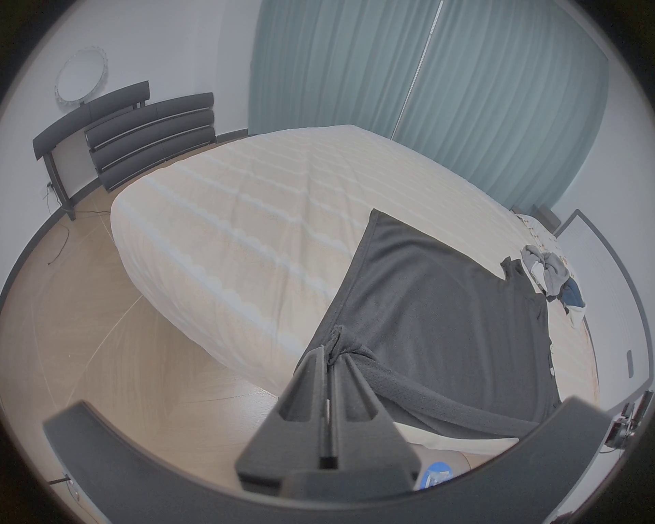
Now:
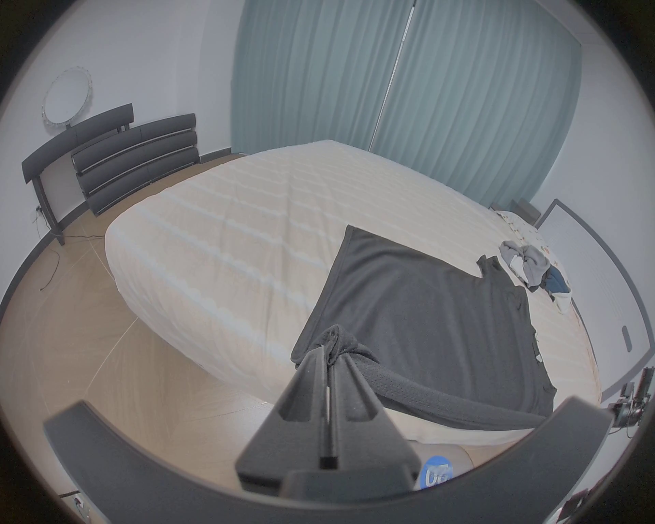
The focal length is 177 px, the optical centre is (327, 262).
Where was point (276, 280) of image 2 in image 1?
[292, 262]
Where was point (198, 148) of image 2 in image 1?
[215, 128]
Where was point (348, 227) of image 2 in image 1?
[373, 211]
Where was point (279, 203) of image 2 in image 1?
[299, 181]
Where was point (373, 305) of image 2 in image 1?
[400, 298]
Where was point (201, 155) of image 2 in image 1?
[217, 134]
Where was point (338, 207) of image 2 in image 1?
[362, 191]
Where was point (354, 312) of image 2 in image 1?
[379, 305]
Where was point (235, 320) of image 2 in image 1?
[243, 304]
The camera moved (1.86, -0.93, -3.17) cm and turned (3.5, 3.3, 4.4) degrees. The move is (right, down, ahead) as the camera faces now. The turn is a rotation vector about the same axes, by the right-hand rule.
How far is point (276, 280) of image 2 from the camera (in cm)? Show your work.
Same point in image 1: (292, 262)
Lens distortion: small
Without the rotation = (292, 262) rotated by (-3.5, -3.3, -4.4) degrees = (282, 276)
Parallax in x = 282 − 276 = 6 px, too small to triangulate
Estimated depth ≈ 25.6 cm
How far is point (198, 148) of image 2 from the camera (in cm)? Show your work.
Same point in image 1: (215, 128)
Lens distortion: too large to triangulate
Estimated depth ≈ 147.1 cm
